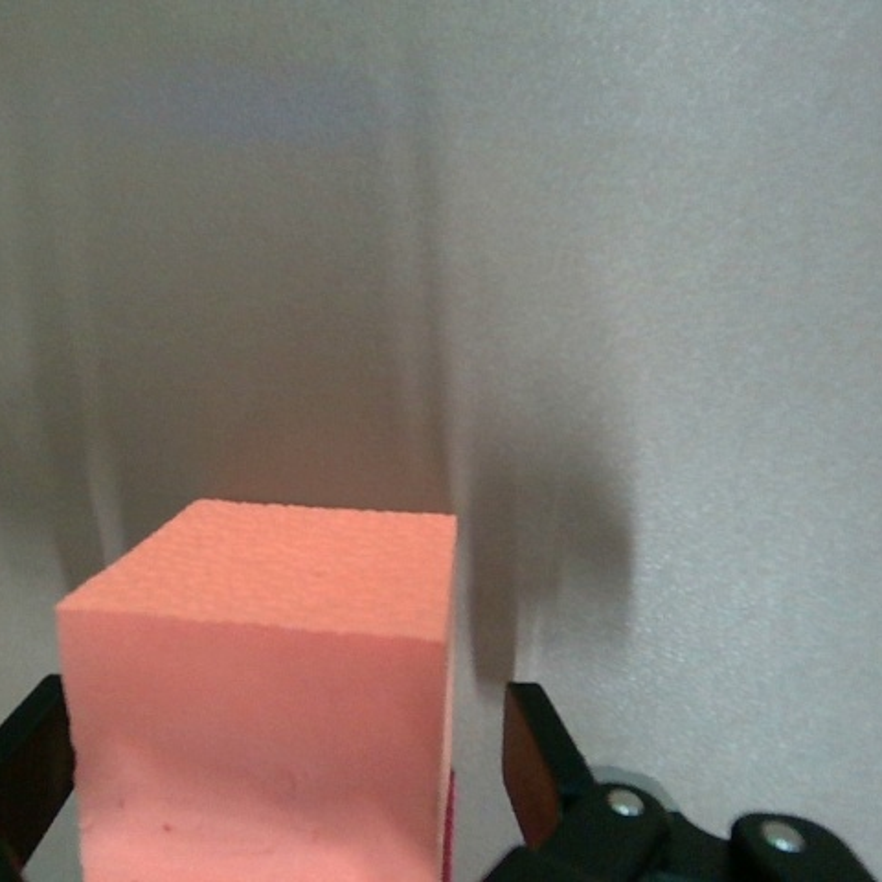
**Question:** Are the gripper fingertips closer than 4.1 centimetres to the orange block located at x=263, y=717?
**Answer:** No.

